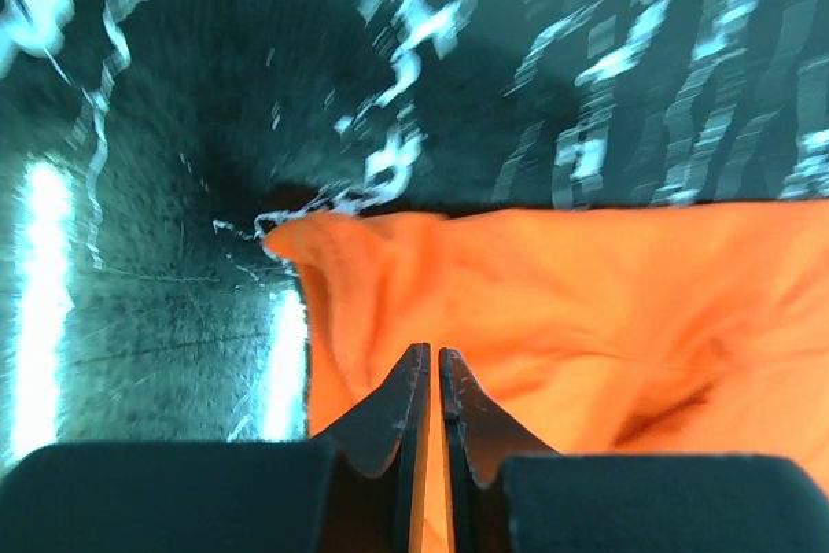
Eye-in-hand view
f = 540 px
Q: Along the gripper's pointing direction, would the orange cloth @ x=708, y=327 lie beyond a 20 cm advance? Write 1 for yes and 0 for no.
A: 0
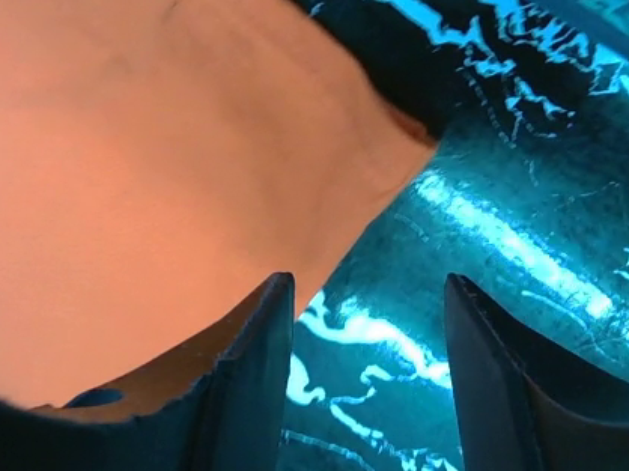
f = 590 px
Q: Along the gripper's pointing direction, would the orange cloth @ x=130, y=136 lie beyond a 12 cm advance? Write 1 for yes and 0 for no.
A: 0
